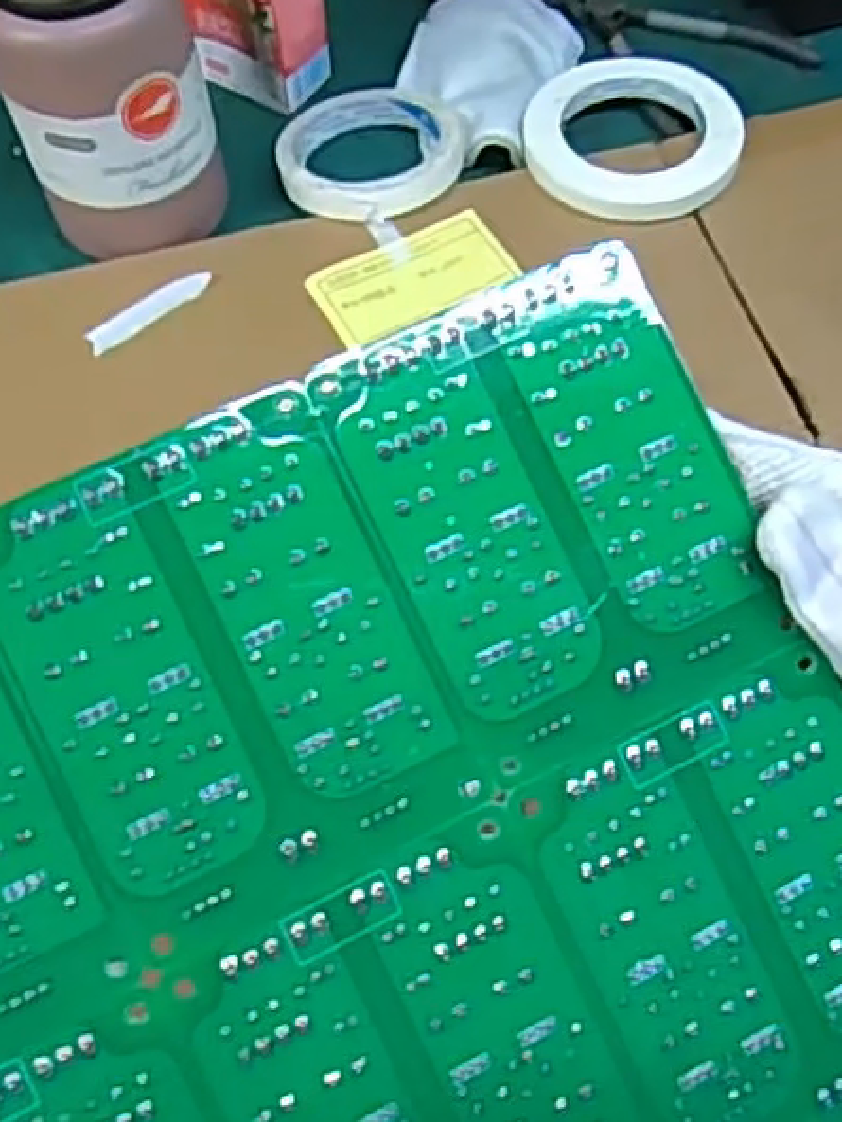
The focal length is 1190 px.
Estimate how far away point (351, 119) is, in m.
0.62
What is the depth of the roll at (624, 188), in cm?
63.4
